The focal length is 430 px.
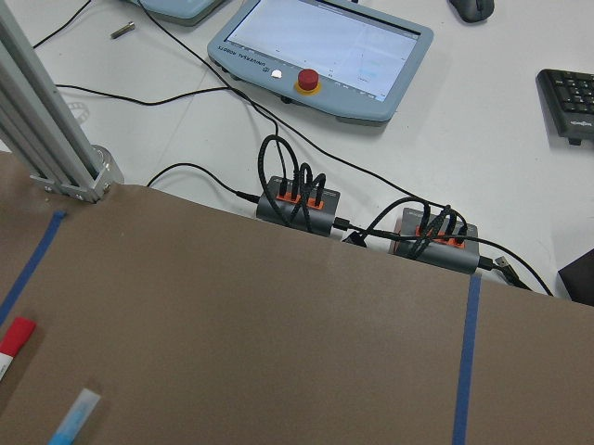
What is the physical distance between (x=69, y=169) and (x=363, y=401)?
1.066 ft

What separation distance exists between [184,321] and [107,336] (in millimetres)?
66

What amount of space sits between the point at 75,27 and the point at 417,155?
0.586 metres

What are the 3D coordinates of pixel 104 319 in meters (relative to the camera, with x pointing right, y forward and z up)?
(-0.170, 0.377, -0.087)

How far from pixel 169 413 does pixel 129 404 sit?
3.4 centimetres

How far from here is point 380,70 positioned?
635 mm

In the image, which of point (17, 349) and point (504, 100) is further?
point (504, 100)

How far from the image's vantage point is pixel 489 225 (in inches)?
22.02

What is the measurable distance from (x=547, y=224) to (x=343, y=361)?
36.7 centimetres

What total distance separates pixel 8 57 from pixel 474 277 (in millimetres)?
413

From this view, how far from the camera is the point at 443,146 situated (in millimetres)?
616

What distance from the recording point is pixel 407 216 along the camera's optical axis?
53.4 cm

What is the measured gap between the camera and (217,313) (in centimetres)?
38.3

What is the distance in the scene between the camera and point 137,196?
1.411 ft

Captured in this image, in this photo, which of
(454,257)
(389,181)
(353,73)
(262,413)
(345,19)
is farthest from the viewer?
(345,19)

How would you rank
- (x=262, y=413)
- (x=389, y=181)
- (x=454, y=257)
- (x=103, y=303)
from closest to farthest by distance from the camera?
(x=262, y=413) → (x=103, y=303) → (x=454, y=257) → (x=389, y=181)

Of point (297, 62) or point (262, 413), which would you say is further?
point (297, 62)

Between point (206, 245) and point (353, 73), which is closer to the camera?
point (206, 245)

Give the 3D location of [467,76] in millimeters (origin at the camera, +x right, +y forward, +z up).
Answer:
(272, 684, 231)

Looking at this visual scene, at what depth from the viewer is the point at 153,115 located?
2.040 ft

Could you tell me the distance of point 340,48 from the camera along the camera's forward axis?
65.4cm

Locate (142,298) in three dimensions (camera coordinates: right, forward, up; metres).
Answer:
(-0.140, 0.387, -0.070)

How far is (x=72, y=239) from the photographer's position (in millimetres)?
409
